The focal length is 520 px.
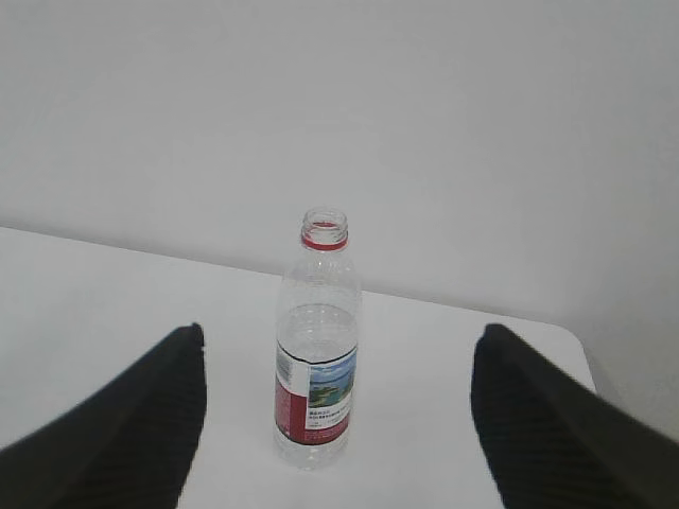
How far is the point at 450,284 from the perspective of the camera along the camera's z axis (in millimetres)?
635

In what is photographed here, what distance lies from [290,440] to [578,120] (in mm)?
392

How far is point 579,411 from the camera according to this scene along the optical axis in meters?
0.081

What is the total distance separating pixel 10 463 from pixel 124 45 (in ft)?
1.890

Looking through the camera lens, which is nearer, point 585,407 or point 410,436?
point 585,407

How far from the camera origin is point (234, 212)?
64.8 centimetres

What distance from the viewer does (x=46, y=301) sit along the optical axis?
572mm

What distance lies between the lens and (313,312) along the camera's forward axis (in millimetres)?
350

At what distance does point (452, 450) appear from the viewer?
0.453 m

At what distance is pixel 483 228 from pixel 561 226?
3.19 inches

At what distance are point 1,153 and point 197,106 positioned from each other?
29.6 cm

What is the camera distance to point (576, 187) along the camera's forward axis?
53.8 centimetres

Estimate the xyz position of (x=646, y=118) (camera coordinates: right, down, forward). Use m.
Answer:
(0.283, -0.109, 0.488)

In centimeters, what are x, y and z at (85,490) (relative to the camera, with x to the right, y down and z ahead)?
(-3.3, 3.3, 6.7)

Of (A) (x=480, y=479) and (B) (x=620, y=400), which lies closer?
(A) (x=480, y=479)

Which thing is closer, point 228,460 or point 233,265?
point 228,460

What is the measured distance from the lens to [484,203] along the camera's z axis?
570 millimetres
